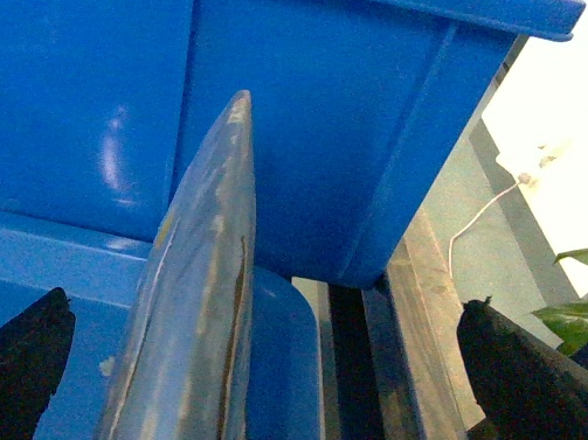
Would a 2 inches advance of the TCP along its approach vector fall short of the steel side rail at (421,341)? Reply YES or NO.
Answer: YES.
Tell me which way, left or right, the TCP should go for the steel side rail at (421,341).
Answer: Right.
